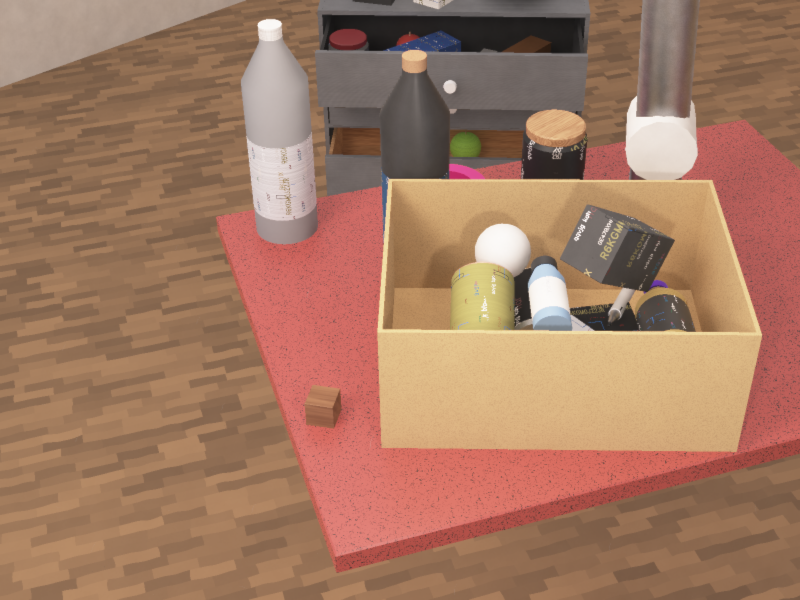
The marker seen at column 620, row 305 — depth, in m? Answer: 1.42 m
Estimate the real-world distance between pixel column 458, row 170 and the marker seen at column 620, row 305. Answer in m. Answer: 0.41 m
Could you estimate how far the ball seen at column 504, row 248 is from the camera, in m? Answer: 1.40 m
